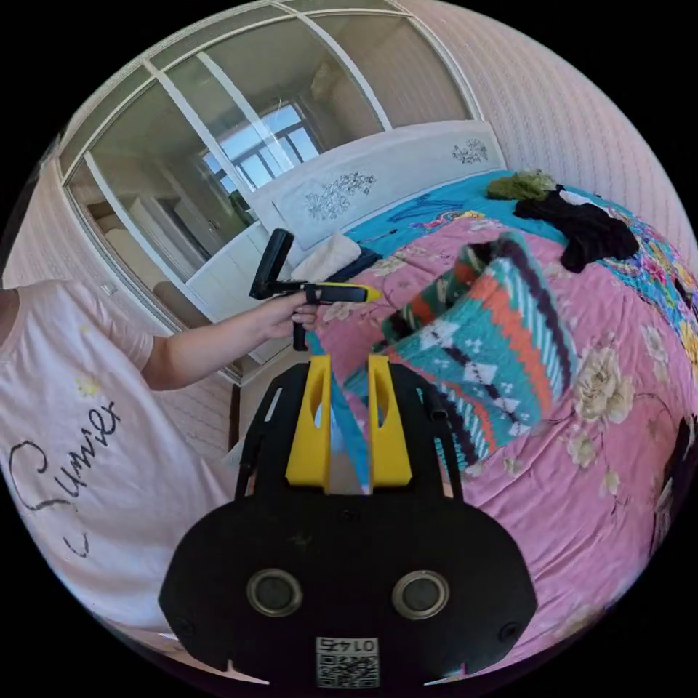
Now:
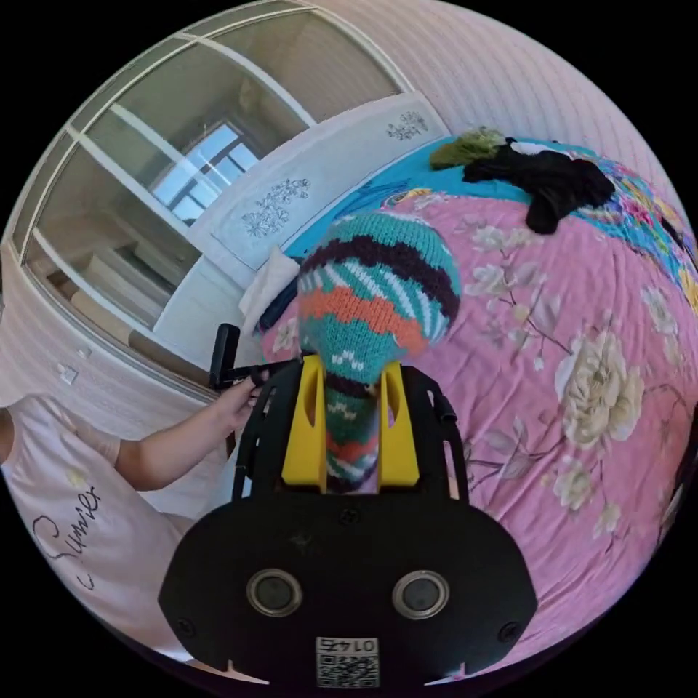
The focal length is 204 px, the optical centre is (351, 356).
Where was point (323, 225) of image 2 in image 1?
[379, 221]
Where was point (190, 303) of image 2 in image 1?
[232, 264]
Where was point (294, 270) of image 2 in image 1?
[355, 253]
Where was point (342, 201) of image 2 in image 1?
[400, 204]
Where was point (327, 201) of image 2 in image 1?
[386, 202]
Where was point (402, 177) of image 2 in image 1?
[459, 198]
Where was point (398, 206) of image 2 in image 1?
[454, 222]
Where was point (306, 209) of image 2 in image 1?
[366, 204]
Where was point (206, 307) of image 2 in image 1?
[248, 271]
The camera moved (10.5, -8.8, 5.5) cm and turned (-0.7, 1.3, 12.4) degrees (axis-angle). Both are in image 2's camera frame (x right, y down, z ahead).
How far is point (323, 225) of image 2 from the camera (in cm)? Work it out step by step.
Same point in image 1: (379, 221)
Lens distortion: too large to triangulate
Depth by eye ~ 86.2 cm
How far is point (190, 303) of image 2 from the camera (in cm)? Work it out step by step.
Same point in image 1: (232, 264)
Lens distortion: too large to triangulate
Depth by eye ~ 94.7 cm
